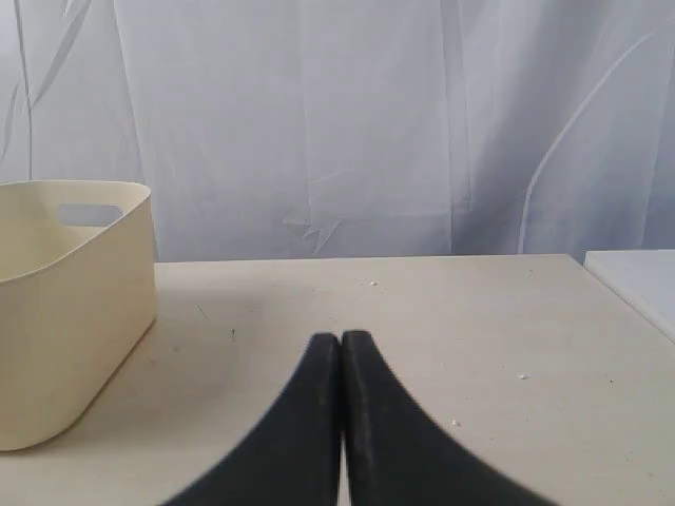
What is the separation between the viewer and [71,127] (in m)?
0.77

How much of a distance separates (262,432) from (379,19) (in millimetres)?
730

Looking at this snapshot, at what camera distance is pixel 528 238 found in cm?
86.7

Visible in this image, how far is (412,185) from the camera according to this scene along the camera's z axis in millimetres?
820

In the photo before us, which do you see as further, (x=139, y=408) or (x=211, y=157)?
(x=211, y=157)

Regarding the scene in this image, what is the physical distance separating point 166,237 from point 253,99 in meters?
0.26

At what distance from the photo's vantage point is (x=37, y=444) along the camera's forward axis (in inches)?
16.10

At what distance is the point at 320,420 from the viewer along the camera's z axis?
0.08 m

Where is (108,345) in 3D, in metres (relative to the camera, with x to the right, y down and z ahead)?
(-0.189, 0.094, 0.435)

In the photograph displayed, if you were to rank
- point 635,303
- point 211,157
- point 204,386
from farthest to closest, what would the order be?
point 211,157 > point 635,303 > point 204,386

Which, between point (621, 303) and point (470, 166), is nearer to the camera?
point (621, 303)

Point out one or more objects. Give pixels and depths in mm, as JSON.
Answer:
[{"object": "bin", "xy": [63, 306], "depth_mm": 372}]

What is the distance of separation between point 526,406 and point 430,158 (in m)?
0.44

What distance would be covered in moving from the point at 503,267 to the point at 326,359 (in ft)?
2.15

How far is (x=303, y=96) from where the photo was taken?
0.76 m

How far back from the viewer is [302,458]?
7.0cm

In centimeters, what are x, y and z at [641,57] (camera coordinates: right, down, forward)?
(43.9, -25.1, 75.4)

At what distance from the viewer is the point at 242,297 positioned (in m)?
0.64
